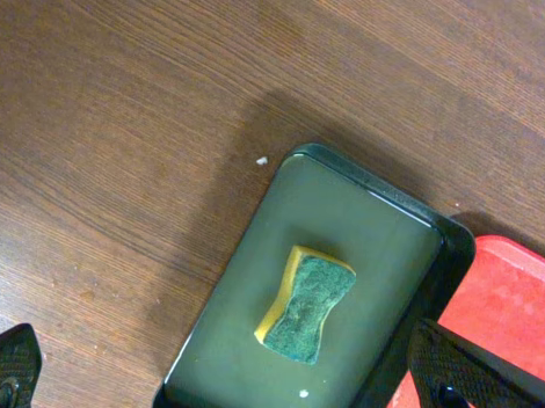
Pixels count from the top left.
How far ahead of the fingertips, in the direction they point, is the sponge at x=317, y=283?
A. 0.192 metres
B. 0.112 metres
A
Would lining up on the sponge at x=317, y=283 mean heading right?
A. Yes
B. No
A
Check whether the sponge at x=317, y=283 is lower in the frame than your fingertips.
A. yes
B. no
B
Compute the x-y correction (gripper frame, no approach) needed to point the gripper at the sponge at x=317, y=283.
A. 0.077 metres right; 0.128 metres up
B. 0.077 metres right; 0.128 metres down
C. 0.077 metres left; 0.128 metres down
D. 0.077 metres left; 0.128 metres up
B
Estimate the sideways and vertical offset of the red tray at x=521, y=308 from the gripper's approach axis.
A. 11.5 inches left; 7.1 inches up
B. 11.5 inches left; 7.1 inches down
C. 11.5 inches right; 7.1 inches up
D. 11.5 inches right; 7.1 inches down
D
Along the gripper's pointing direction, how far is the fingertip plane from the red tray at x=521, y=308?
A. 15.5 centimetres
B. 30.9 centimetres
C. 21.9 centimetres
C
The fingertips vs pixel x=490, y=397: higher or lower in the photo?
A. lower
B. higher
B
